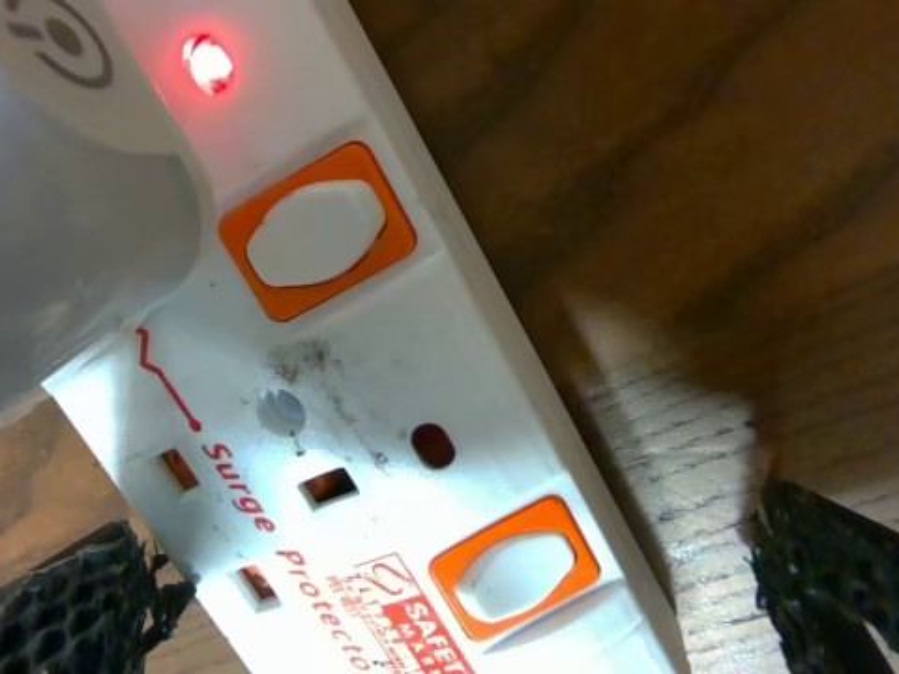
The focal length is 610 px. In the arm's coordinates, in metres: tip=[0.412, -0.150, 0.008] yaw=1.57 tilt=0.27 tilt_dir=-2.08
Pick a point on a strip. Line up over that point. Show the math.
Strip: at (379, 431)
Where the gripper would land: (427, 557)
Error right in the image ≈ -0.004 m
Error up in the image ≈ 0.026 m
Image right, in the arm's axes = (cos(yaw), sin(yaw)) = (cos(1.57), sin(1.57)) = (0.001, 1.000)
Image up, in the arm's axes = (-sin(yaw), cos(yaw)) = (-1.000, 0.001)
Move = error right · image right + error up · image up = -0.004 · (0.001, 1.000) + 0.026 · (-1.000, 0.001) = (-0.026, -0.004) m
Target = tip + move = (0.412, -0.150) + (-0.026, -0.004) = (0.386, -0.154) m
Distance to move = √((-0.026)² + (-0.004)²) = 0.026 m
Lined up before the move (within 0.02 m)? 0.026 ≥ 0.02, so no
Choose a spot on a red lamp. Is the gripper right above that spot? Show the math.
Red lamp: at (210, 60)
Where the gripper would land: (427, 557)
Error right in the image ≈ -0.023 m
Error up in the image ≈ 0.071 m
Image right, in the arm's axes = (cos(yaw), sin(yaw)) = (cos(1.57), sin(1.57)) = (0.001, 1.000)
Image up, in the arm's axes = (-sin(yaw), cos(yaw)) = (-1.000, 0.001)
Move = error right · image right + error up · image up = -0.023 · (0.001, 1.000) + 0.071 · (-1.000, 0.001) = (-0.071, -0.023) m
Target = tip + move = (0.412, -0.150) + (-0.071, -0.023) = (0.341, -0.173) m
Distance to move = √((-0.071)² + (-0.023)²) = 0.075 m
Lined up (within 0.02 m)? 0.075 ≥ 0.02, so no
